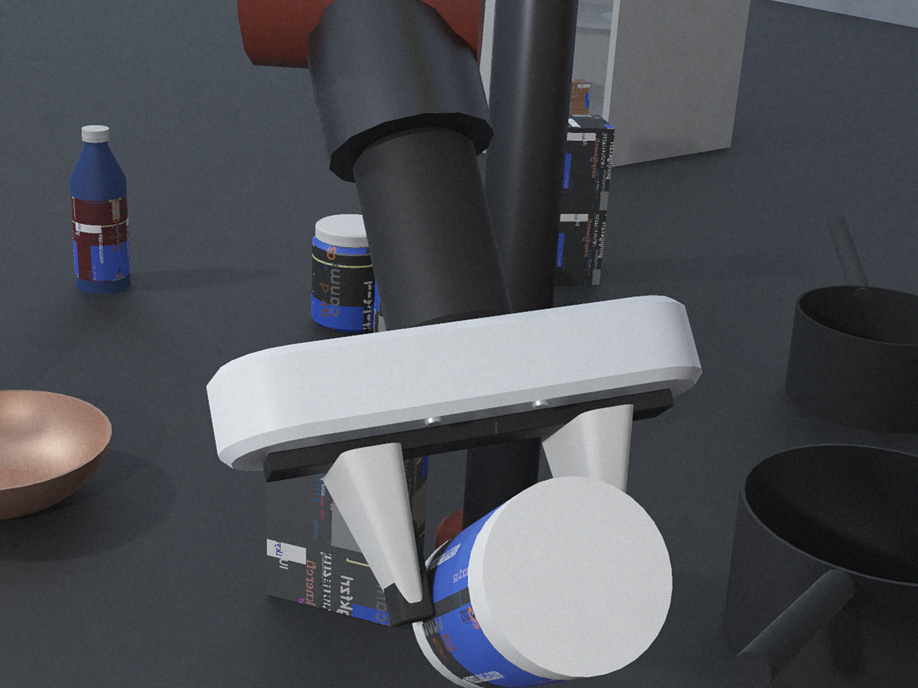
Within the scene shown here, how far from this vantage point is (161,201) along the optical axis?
1.890 metres

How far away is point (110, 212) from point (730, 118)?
4.111 ft

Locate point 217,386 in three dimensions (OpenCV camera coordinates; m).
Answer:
(-0.071, 0.012, 0.384)

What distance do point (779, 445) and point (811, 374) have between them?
102 millimetres

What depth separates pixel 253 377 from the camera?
37.7 centimetres

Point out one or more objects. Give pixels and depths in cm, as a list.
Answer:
- jar [342, 275]: 143.5 cm
- bottle [547, 589]: 33.4 cm

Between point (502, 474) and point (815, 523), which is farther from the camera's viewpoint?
point (815, 523)

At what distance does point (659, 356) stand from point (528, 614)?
108 millimetres

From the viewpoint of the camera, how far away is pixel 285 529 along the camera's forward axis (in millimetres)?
951

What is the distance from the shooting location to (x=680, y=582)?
102.7 centimetres

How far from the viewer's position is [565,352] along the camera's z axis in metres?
0.398

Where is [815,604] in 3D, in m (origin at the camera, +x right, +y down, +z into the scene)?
(0.211, 0.154, 0.777)

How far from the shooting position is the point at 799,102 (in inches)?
110.52

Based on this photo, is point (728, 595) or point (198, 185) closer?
point (728, 595)

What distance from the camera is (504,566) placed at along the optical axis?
33.3 cm

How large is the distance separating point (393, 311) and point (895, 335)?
1.127m

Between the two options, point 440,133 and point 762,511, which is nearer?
point 440,133

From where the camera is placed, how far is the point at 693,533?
1098 millimetres
